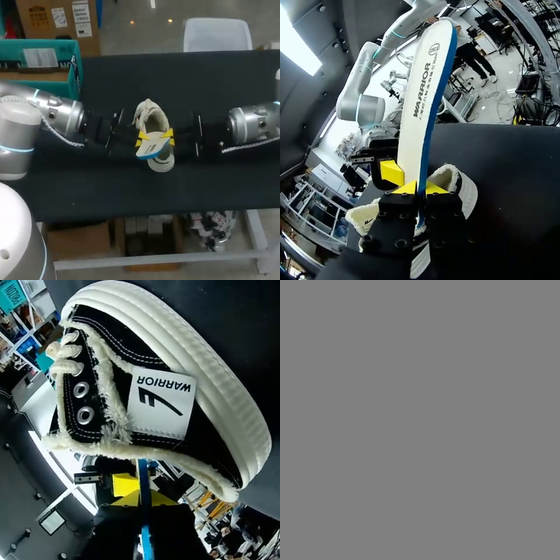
**Question:** Hey, which is nearer the camera, the shoe at [161, 395] or the spot at [249, 496]?
[A] the spot at [249, 496]
[B] the shoe at [161, 395]
**Answer:** [B] the shoe at [161, 395]

**Question:** Which object, the spot at [106, 350] or the spot at [16, 450], has more distance to the camera?
[A] the spot at [106, 350]
[B] the spot at [16, 450]
**Answer:** [B] the spot at [16, 450]

**Question:** How far does the spot at [208, 467] lie from the point of view of this shot?
[A] 1.9 inches
[B] 3.0 inches
[C] 4.9 inches
[D] 7.8 inches
**Answer:** [B] 3.0 inches

